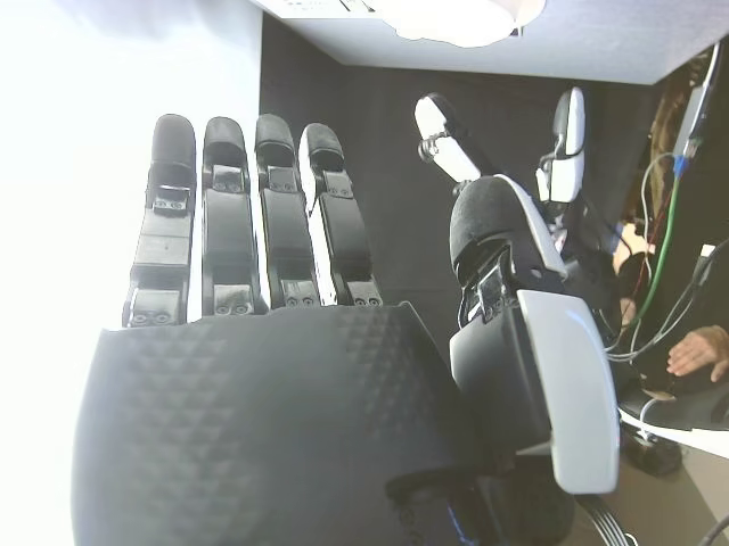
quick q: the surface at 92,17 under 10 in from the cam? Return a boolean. False
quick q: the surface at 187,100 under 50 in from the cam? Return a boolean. True
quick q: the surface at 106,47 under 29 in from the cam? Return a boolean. True
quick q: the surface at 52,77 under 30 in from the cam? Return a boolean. True
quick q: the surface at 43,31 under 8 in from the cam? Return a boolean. False
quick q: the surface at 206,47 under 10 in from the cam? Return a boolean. False
